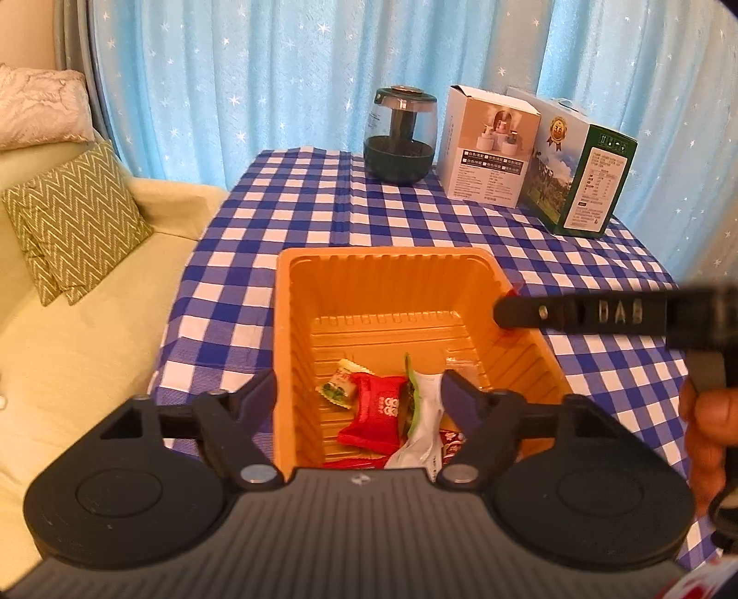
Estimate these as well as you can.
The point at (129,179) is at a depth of 93.2 cm.
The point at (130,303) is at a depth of 76.3 cm.
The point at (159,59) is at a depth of 74.6 cm.
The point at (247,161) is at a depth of 93.9 cm.
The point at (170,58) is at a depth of 75.3 cm.
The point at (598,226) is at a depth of 50.6 cm.
